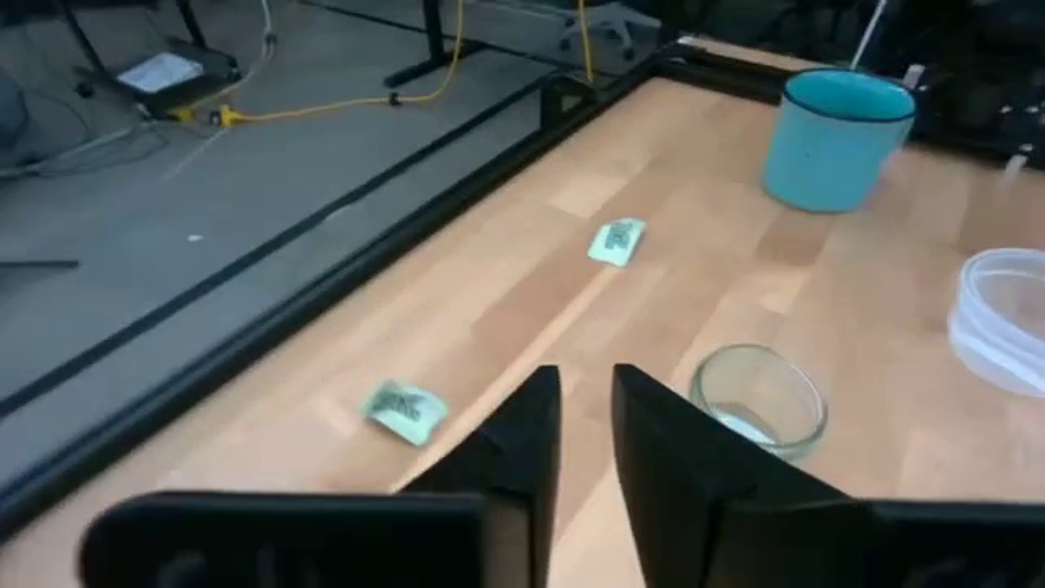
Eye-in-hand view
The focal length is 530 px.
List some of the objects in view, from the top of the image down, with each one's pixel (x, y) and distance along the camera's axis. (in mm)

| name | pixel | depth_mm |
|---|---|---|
| turquoise cup | [836, 129] | 430 |
| green paper packet | [616, 242] | 453 |
| clear plastic container | [996, 319] | 323 |
| clear glass bowl | [756, 392] | 309 |
| green paper packet | [412, 412] | 337 |

